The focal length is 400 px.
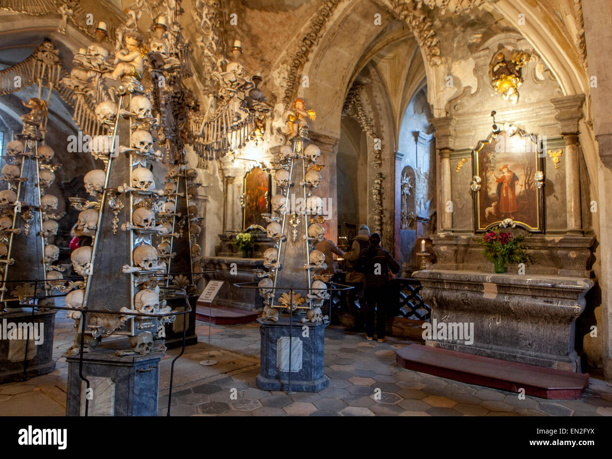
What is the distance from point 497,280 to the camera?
501 cm

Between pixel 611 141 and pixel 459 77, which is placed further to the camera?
pixel 459 77

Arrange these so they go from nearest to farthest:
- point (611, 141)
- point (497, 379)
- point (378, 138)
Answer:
point (611, 141)
point (497, 379)
point (378, 138)

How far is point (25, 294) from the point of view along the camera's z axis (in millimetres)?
4268

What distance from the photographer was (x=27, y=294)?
4279mm

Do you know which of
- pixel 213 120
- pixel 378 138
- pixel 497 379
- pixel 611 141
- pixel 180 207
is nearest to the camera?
pixel 611 141

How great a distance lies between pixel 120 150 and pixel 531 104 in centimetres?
549

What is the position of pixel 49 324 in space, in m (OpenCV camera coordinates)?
(-2.84, 1.06, 4.40)

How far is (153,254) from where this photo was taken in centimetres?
302

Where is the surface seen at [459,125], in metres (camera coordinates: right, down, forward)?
(2.46, -1.67, 6.36)

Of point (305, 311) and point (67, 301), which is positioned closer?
point (67, 301)

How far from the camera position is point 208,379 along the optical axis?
4259 mm

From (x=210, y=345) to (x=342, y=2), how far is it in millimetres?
6974

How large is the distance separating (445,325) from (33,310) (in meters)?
4.92

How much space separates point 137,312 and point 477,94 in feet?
19.0

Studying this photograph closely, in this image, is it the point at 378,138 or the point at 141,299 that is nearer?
the point at 141,299

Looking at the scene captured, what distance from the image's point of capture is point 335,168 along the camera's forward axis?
30.4 ft

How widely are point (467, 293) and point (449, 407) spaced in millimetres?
2088

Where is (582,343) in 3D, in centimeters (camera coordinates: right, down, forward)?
(364, 149, 522)

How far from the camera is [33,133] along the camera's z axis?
4537mm

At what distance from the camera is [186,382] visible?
4.12 meters

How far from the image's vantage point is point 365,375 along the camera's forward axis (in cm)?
448

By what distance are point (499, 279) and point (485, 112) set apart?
2.69m
